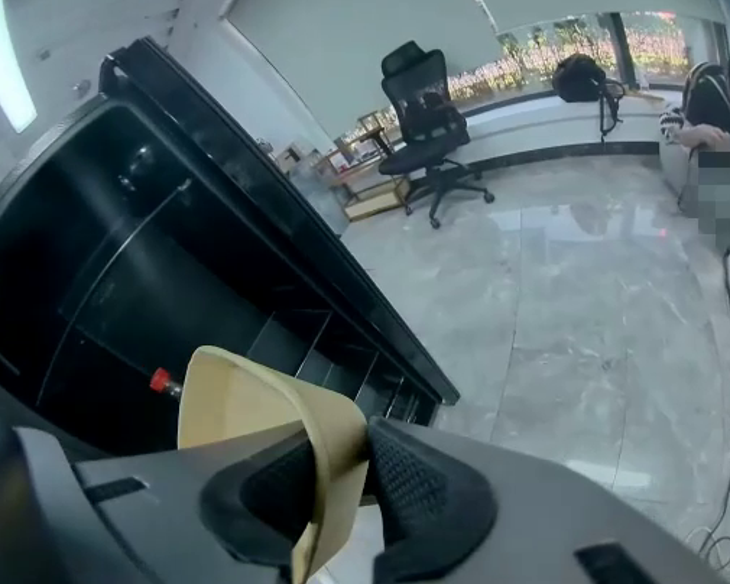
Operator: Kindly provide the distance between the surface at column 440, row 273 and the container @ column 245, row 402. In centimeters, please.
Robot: 104.0 centimeters
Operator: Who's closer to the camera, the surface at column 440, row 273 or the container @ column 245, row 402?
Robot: The container @ column 245, row 402
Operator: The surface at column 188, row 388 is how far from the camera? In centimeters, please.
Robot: 13.1 centimeters
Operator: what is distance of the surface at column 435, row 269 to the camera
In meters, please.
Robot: 1.087 meters
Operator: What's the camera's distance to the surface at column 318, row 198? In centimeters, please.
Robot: 188.7 centimeters
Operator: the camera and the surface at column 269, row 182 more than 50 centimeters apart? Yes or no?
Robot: No
